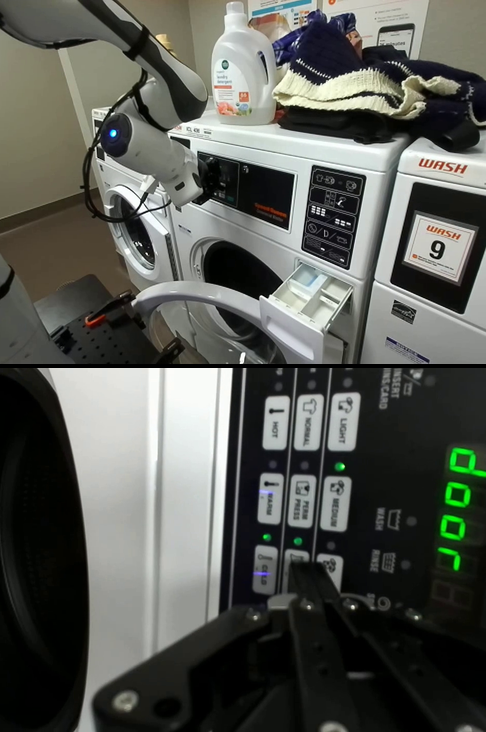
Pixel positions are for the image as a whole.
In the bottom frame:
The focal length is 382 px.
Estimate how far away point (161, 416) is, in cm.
22.8
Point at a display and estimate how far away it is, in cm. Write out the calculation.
Position in the image: (457, 495)
Edge pixels: (457, 608), (478, 445)
Size in the image = √((478 − 457)² + (608 − 445)²) = 164 px
True size ≈ 6.5 cm
Distance = focal length × true size / size in the image = 382 × 6.5 / 164 = 15.1 cm
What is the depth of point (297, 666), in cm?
9.0
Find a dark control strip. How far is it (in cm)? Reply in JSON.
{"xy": [384, 450], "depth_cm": 16.6}
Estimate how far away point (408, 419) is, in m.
0.160
